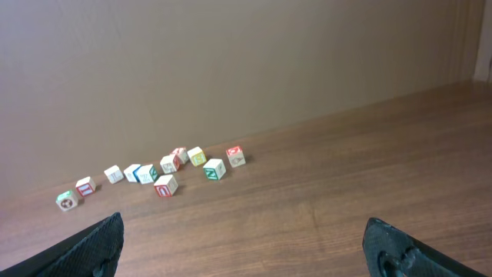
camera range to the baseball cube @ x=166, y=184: 46.8 cm
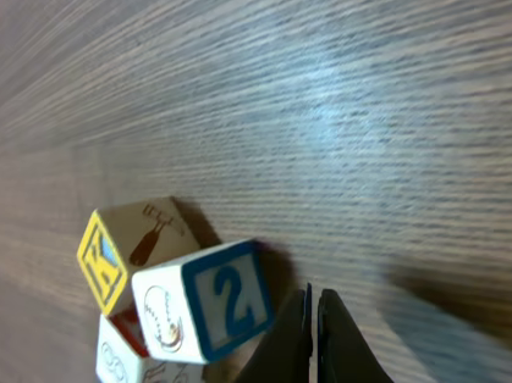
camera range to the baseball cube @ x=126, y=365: 13.6 cm
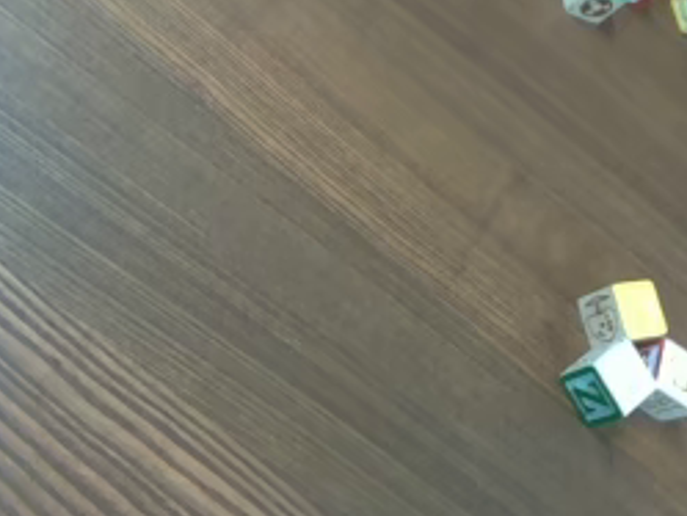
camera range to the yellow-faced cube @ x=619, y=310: 46.5 cm
